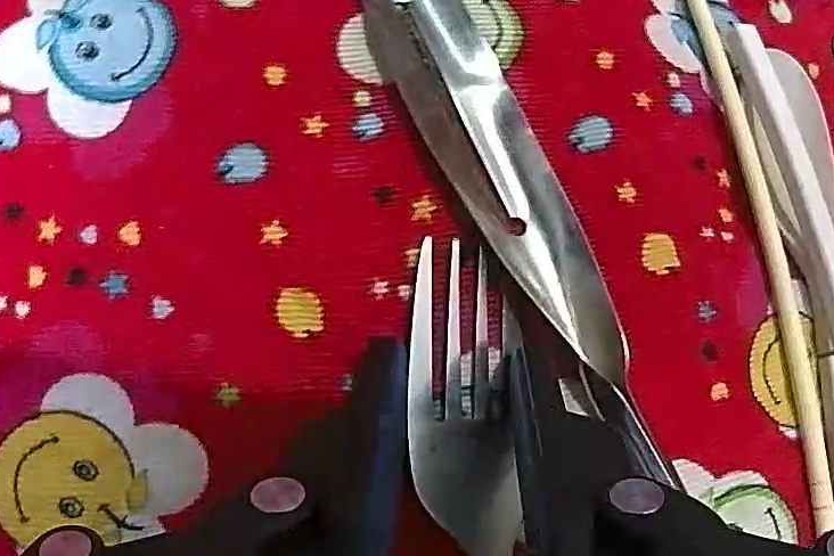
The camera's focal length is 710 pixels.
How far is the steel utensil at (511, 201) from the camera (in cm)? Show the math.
Actual size ~ 1.8 cm
Opposite edges: (475, 224), (554, 175)
Size in the image = sqrt((554 - 475)**2 + (224 - 175)**2) = 93 px
Depth = focal length * actual size / size in the image = 710 * 1.8 / 93 = 13.7 cm
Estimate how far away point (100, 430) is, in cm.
10.3
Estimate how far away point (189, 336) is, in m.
0.12
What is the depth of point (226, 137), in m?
0.13
